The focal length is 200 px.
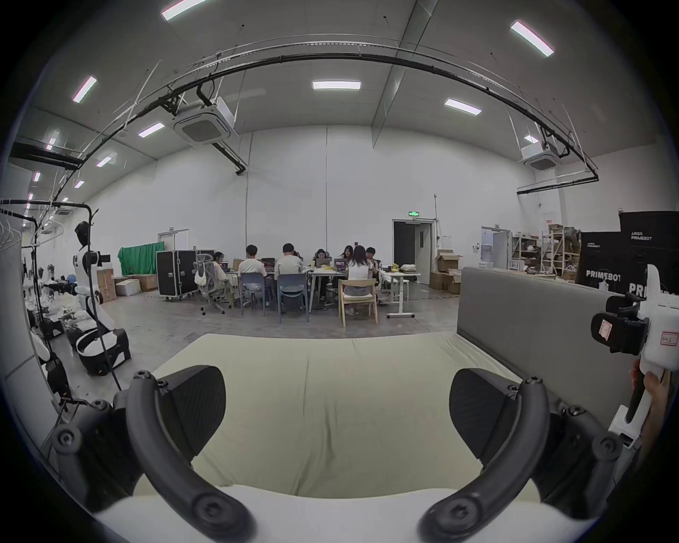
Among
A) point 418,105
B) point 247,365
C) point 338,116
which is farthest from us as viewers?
point 338,116

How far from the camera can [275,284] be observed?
3.570m

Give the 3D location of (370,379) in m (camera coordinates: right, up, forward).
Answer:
(0.150, -0.529, 0.895)

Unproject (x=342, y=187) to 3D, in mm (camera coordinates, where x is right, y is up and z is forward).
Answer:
(81, 2674, 5945)

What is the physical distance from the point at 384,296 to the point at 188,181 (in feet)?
25.582

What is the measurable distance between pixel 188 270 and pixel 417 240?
7.433 meters

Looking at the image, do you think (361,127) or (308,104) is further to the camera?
(361,127)

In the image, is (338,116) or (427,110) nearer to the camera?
(427,110)

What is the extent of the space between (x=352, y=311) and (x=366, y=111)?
5.943 meters

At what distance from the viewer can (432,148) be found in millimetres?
5942

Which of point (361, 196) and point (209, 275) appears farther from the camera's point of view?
point (361, 196)

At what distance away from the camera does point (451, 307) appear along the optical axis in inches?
151.14

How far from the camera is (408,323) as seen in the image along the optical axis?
9.918 feet

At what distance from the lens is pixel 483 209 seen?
6301mm

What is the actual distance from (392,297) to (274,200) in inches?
178.40

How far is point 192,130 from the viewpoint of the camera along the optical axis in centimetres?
222.8

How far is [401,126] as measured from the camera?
5.638 metres

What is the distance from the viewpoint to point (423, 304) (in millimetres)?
4219

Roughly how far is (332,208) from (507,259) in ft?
25.563

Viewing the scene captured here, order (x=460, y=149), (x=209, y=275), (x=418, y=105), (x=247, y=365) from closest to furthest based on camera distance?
(x=247, y=365), (x=209, y=275), (x=418, y=105), (x=460, y=149)

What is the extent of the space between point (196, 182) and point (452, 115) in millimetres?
9041

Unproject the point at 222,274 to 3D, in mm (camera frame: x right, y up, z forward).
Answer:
(-2281, -32, 3497)

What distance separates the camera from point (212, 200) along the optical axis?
5725mm
